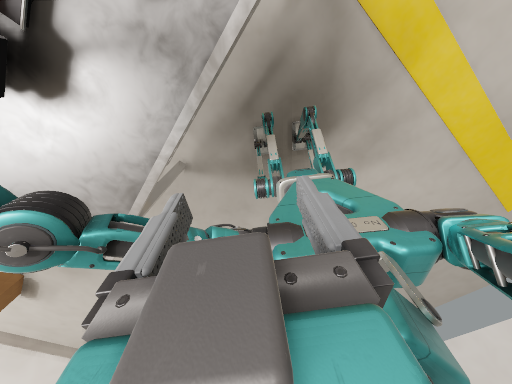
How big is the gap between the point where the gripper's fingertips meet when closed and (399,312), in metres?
0.213

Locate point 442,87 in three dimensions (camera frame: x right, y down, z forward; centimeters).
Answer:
(121.4, -68.0, 117.1)

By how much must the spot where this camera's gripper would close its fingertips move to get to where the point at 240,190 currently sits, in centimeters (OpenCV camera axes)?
(-12.3, -1.8, 141.4)

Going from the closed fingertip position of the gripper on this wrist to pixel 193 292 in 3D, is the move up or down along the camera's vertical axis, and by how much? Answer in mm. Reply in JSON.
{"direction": "down", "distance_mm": 18}

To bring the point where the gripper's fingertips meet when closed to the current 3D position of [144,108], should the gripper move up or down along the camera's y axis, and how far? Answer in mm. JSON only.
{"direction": "up", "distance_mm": 207}

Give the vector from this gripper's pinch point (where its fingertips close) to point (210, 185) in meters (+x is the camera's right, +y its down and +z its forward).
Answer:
(-0.379, -0.061, 1.388)

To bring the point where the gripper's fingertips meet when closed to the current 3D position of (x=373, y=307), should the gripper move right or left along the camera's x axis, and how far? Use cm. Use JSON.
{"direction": "right", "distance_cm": 4.7}

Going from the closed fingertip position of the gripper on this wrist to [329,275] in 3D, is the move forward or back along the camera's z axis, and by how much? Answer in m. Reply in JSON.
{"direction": "back", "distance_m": 0.094}

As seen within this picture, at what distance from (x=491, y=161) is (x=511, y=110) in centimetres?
38.5

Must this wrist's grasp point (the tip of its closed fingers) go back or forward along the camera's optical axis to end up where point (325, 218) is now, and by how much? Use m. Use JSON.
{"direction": "back", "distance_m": 0.055}

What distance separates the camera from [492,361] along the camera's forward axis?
268.2 centimetres

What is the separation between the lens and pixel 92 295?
94.07 inches

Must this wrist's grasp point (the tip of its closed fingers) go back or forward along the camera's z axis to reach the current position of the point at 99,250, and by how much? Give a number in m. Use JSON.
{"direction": "forward", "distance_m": 0.079}

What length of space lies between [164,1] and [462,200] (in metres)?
2.462

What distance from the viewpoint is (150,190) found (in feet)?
1.754

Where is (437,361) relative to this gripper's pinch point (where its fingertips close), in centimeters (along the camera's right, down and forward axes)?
(19.1, 16.2, 2.0)

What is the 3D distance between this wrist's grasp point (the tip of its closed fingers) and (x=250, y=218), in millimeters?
1594

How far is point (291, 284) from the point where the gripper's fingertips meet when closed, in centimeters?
10.2

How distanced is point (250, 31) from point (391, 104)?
102.9 centimetres

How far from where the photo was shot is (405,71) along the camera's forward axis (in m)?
1.133
